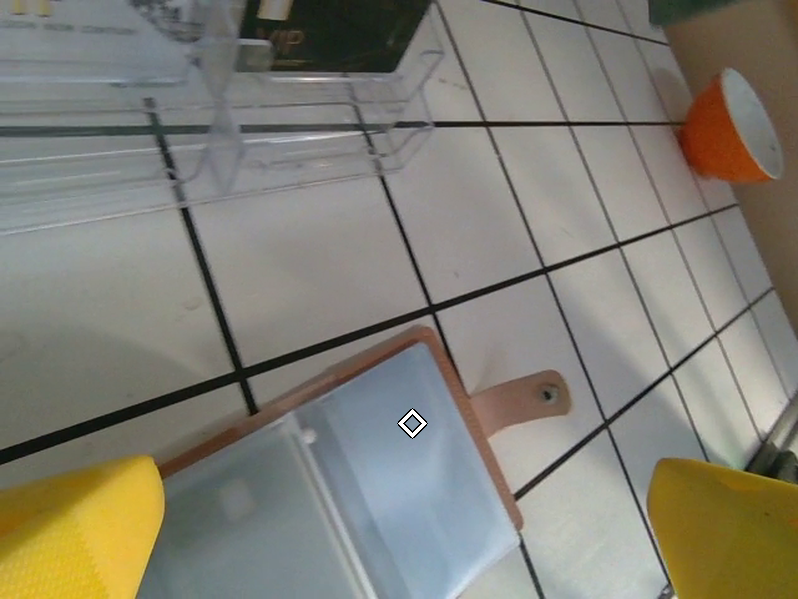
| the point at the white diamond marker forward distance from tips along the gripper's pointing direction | 3.7 inches |
